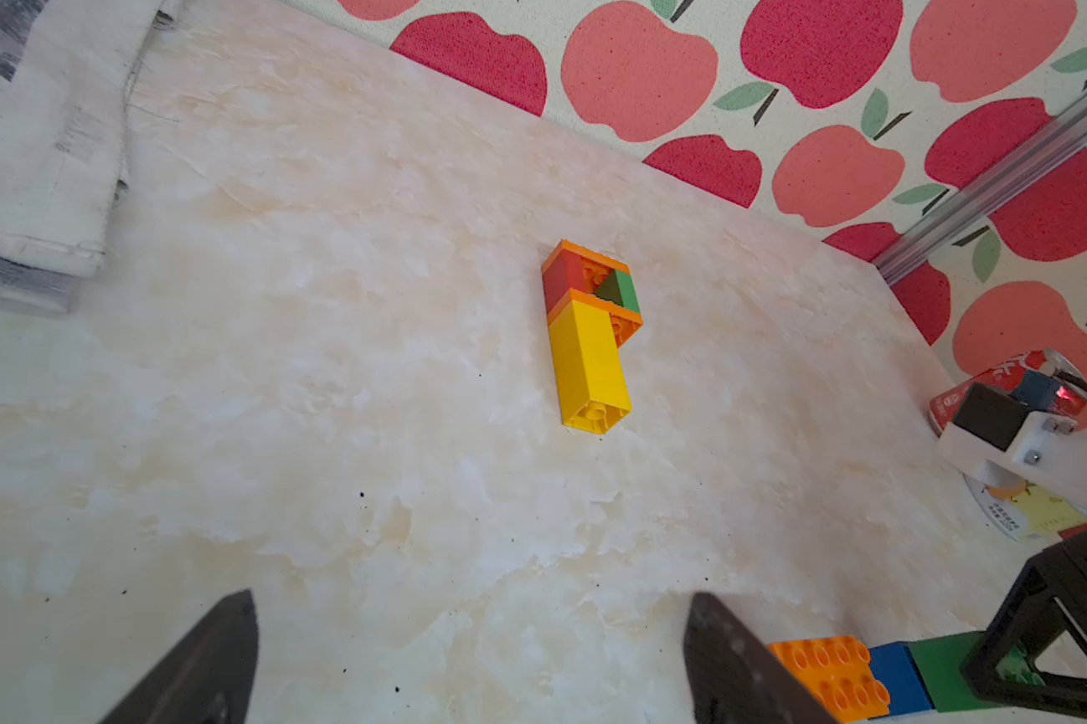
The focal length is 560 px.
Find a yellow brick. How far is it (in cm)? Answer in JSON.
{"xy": [595, 404], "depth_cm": 35.3}
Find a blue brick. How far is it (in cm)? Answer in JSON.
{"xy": [892, 659], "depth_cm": 32.2}
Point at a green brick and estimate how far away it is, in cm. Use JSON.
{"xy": [942, 652], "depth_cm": 30.0}
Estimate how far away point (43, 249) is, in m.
0.236
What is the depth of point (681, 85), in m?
0.635
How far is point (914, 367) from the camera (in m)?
0.677
